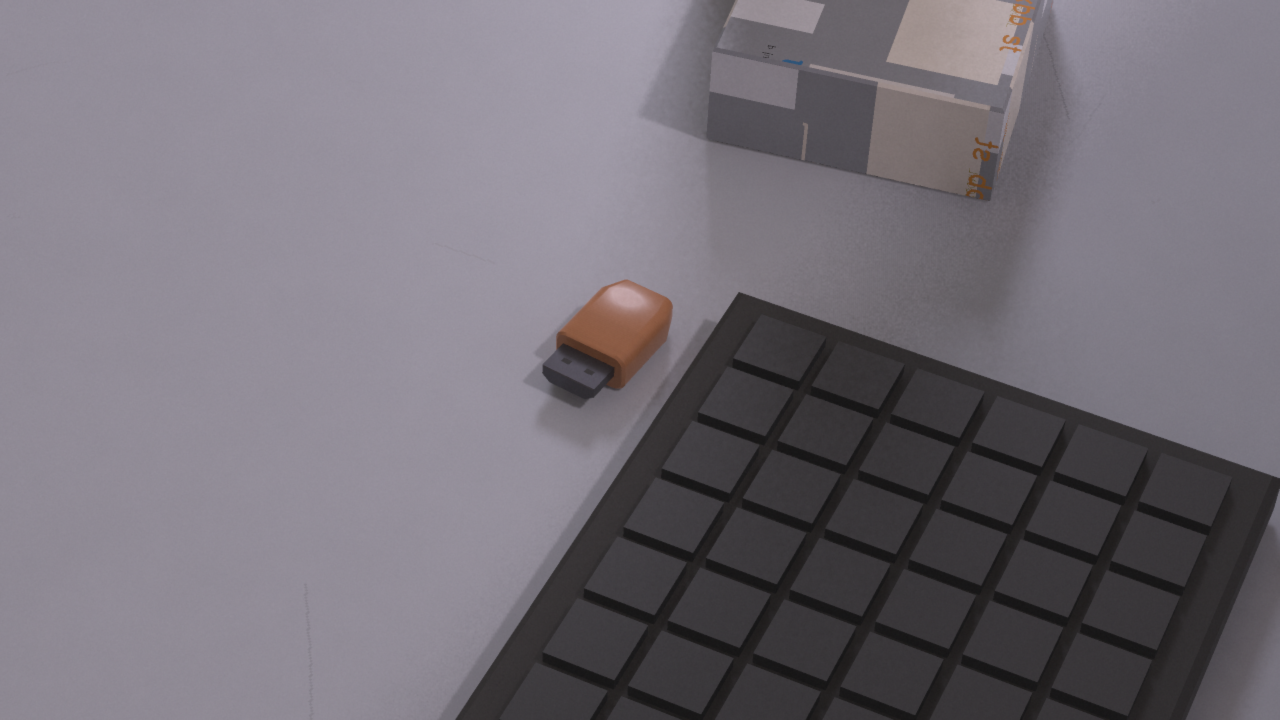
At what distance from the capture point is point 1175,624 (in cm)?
57.6

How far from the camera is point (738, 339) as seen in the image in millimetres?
631

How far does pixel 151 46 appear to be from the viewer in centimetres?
72.2

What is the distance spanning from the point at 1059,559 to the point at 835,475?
51 millimetres

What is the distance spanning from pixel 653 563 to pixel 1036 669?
0.267 ft

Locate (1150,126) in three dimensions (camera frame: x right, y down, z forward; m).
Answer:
(0.131, -0.060, 0.713)

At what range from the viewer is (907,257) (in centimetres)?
67.4

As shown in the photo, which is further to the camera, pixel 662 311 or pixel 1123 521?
pixel 662 311

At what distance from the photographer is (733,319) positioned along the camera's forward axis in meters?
0.636

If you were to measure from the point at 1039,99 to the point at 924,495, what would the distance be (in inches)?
6.39

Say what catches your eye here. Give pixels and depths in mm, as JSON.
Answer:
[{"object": "plug", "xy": [609, 339], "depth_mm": 635}]

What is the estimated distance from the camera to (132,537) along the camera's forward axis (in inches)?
23.65

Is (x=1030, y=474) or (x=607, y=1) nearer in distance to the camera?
(x=1030, y=474)

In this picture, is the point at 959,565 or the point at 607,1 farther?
the point at 607,1

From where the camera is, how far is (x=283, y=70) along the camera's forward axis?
0.717 metres

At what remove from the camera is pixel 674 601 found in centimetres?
57.5

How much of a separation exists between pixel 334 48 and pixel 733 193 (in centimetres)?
11.5

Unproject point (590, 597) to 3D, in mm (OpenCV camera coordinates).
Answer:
(-10, 49, 574)
